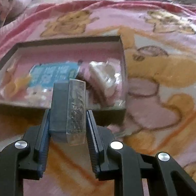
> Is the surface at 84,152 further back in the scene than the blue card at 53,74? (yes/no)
no
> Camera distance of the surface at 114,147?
0.079 meters
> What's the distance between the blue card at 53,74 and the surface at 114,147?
0.294 meters
